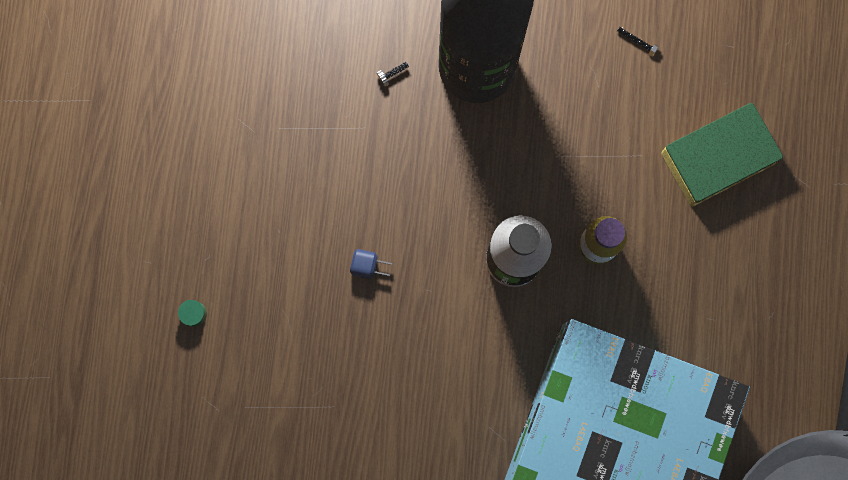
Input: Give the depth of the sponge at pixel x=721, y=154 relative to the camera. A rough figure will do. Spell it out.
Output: one hundred thirty-six centimetres
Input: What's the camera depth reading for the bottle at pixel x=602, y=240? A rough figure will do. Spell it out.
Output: one hundred twenty-eight centimetres
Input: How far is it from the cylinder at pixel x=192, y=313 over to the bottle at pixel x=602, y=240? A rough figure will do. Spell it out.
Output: forty-five centimetres
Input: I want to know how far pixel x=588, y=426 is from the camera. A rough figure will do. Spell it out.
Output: one hundred twenty-five centimetres
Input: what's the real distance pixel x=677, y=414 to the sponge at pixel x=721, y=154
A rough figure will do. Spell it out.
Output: thirty centimetres
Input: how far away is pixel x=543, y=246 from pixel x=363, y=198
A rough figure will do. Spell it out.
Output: twenty-four centimetres
